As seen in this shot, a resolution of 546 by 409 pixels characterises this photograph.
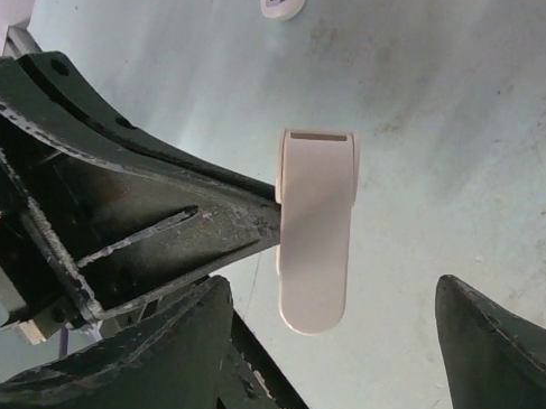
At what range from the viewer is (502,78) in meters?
0.19

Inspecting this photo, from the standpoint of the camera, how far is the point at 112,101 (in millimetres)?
424

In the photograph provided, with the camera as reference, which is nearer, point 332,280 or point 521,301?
point 332,280

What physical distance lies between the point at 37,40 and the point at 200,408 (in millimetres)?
530

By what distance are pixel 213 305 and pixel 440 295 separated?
2.56 inches

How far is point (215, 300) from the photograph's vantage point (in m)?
0.13

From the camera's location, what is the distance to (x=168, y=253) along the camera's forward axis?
0.623ft

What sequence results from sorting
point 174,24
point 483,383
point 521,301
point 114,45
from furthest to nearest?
point 114,45 → point 174,24 → point 521,301 → point 483,383

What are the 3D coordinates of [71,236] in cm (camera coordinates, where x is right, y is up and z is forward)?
(-7.3, -1.2, 18.6)

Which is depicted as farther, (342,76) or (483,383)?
(342,76)

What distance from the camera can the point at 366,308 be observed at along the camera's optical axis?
0.771 feet

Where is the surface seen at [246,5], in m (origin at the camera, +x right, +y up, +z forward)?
(-0.015, 0.122, 0.307)

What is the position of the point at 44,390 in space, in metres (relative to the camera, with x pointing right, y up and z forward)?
(-0.032, -0.026, 0.070)

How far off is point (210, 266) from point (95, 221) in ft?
0.15

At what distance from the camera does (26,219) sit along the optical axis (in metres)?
0.18

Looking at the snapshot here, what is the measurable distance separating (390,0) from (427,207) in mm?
102

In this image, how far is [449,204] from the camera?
206 mm

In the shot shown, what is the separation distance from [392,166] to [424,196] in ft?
0.07

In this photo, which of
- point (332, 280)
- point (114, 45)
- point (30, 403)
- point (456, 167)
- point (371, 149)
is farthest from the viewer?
point (114, 45)

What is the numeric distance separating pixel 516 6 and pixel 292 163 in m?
0.12

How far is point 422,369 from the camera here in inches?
8.31

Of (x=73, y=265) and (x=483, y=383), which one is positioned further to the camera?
(x=73, y=265)

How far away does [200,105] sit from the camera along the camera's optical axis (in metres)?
0.34
